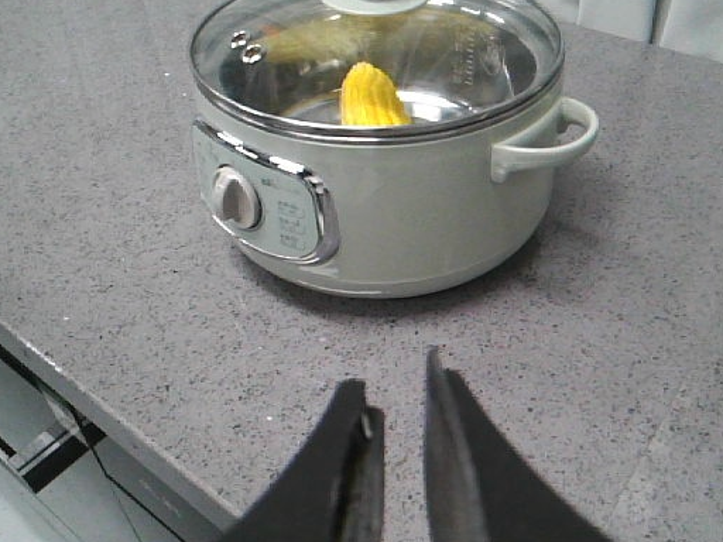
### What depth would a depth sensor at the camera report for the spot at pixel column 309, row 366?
43 cm

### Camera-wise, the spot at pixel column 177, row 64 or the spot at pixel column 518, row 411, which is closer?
The spot at pixel column 518, row 411

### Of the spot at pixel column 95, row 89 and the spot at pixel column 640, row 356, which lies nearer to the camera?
The spot at pixel column 640, row 356

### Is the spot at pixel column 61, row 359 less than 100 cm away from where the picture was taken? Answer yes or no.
Yes

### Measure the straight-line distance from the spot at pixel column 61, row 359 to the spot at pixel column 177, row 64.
40 cm

